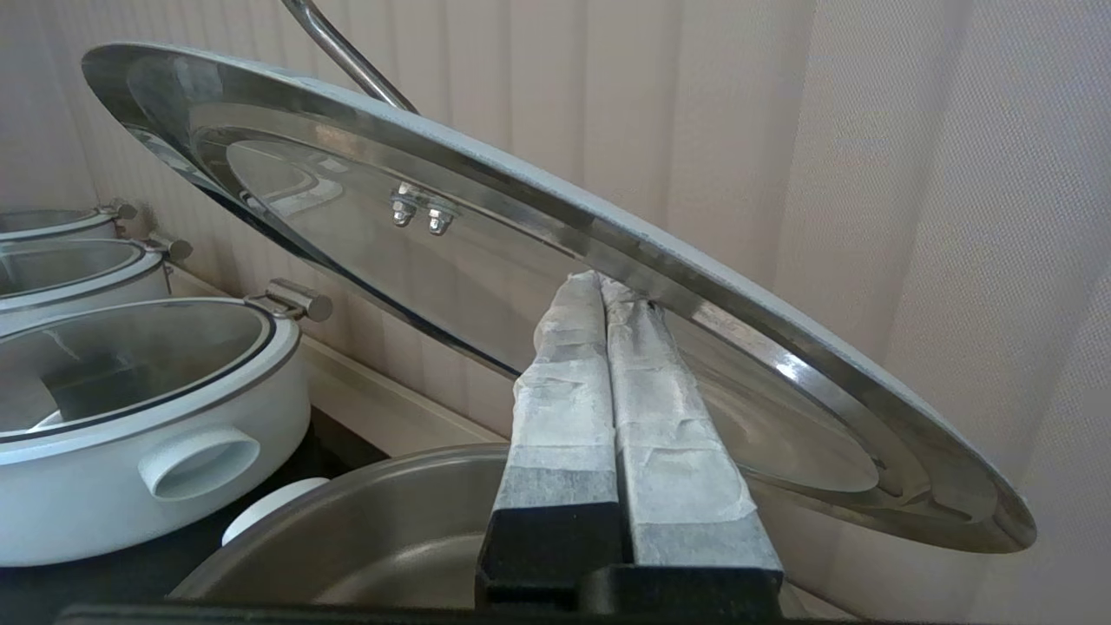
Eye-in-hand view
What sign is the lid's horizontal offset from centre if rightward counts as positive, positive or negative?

negative

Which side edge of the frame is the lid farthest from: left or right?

right

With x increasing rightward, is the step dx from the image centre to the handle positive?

no

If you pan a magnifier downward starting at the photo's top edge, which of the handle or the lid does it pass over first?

the lid

